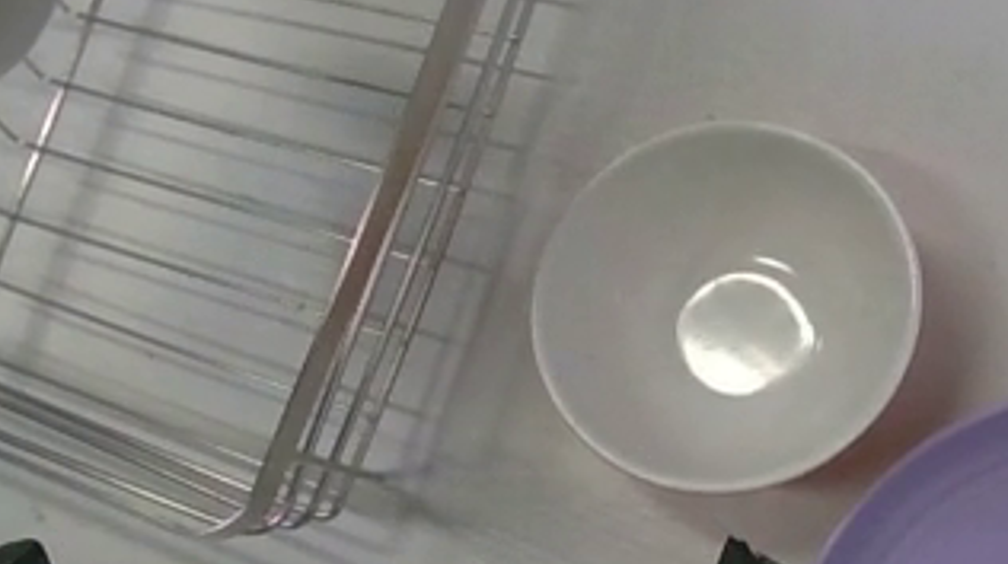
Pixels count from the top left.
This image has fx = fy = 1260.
Set the gripper width for the white bowl at x=725, y=307: how wide is it? approx. 11.7 cm
Would you say the dish rack at x=135, y=266 or the white bowl at x=725, y=307 is farther from the camera? the dish rack
Please estimate how far the dish rack at x=135, y=266 lies from the white bowl at x=725, y=307. approx. 25.3 cm
